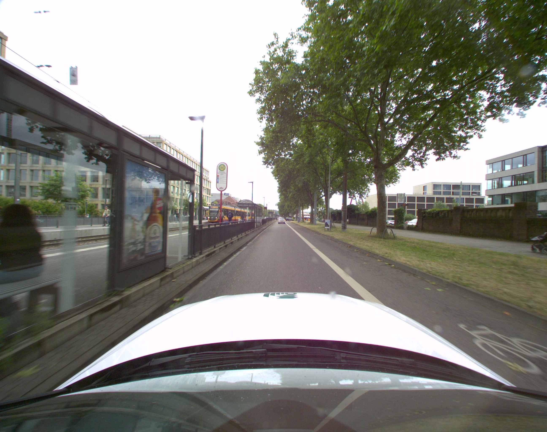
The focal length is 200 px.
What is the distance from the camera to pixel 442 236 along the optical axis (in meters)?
17.1

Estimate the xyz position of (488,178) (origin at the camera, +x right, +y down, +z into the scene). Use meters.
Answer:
(50.77, -8.70, 49.34)

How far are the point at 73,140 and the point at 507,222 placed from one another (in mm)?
21814

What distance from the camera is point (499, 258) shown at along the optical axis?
7198 millimetres

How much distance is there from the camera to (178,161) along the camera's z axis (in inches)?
216

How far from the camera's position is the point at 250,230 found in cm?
1794

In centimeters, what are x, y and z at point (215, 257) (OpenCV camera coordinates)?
(-217, 149, 725)

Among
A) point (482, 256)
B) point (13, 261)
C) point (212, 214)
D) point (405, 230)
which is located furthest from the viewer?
point (212, 214)

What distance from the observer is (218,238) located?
852cm

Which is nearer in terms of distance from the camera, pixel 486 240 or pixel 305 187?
pixel 486 240

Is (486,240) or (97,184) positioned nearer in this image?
(486,240)

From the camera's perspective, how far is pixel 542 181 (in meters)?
39.3

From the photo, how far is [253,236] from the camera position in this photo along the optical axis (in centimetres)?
1523

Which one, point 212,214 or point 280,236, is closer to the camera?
point 280,236

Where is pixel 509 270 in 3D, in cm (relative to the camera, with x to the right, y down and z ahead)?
(625, 149, 552)

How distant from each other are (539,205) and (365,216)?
34.1 metres

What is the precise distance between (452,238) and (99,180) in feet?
207

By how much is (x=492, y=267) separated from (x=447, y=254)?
210 centimetres

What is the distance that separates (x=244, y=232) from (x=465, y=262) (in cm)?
1182

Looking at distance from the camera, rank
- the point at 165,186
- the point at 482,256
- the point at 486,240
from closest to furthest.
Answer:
the point at 165,186, the point at 482,256, the point at 486,240

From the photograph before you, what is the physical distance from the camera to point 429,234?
60.1 ft

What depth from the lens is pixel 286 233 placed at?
768 inches

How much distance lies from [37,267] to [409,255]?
934 cm
